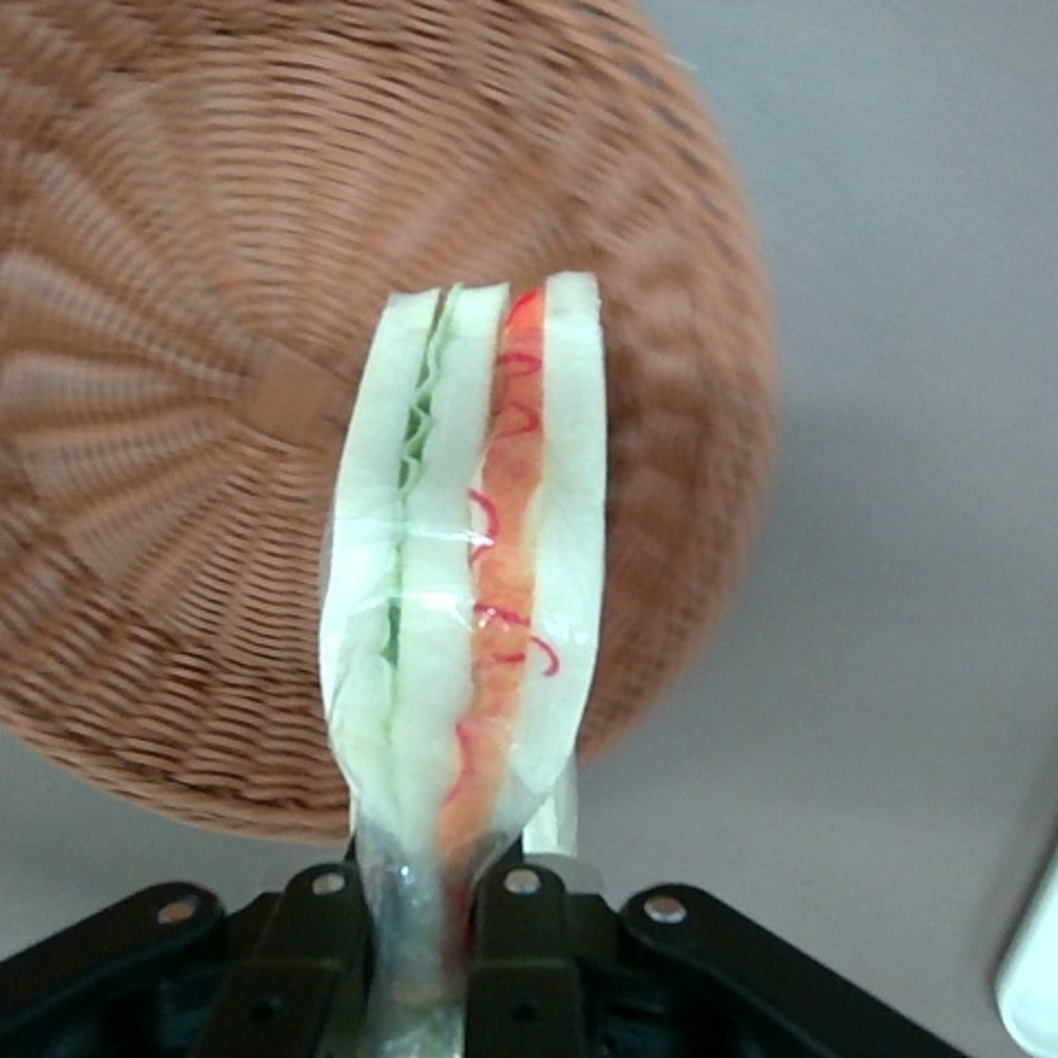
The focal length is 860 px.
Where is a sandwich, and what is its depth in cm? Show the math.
Position in the image: (468, 571)
Edges: (320, 653), (591, 674)
Size in pixels = sqrt((591 - 320)^2 + (674 - 653)^2) = 272 px
Real size: about 4.3 cm
Depth = focal length * real size / size in pixels = 860 * 4.3 / 272 = 13.6 cm
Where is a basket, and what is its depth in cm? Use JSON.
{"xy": [93, 422], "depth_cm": 29.6}
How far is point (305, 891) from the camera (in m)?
0.12
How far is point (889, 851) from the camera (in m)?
0.34
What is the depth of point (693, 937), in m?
0.10
